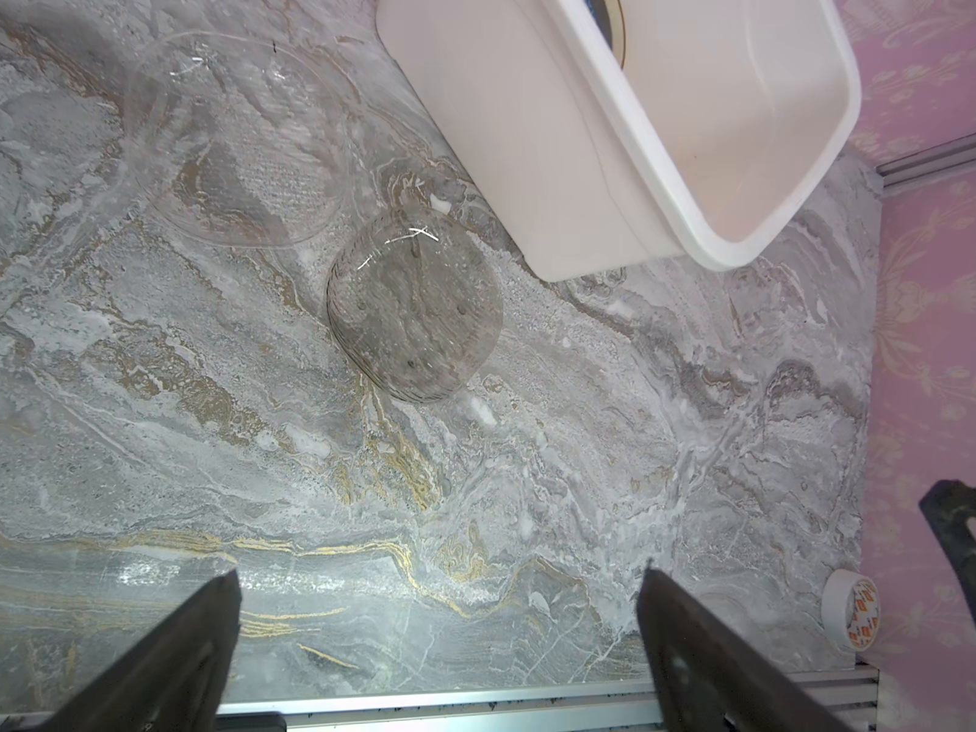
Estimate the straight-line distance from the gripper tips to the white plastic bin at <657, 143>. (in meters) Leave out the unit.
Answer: 0.238
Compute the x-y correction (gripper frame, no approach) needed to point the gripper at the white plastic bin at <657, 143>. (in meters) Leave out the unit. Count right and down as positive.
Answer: (0.122, -0.085)
